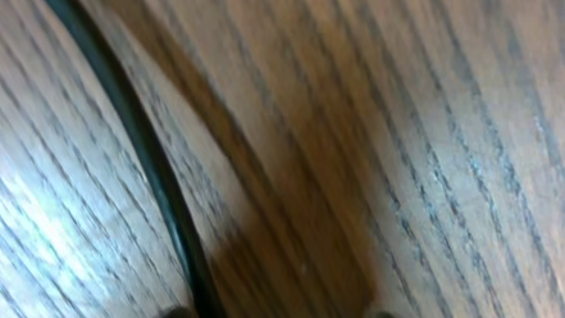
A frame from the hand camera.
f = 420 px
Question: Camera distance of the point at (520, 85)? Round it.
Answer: Approx. 8 centimetres.

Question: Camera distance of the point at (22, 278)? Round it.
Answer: Approx. 10 centimetres.

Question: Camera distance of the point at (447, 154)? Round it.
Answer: Approx. 9 centimetres.

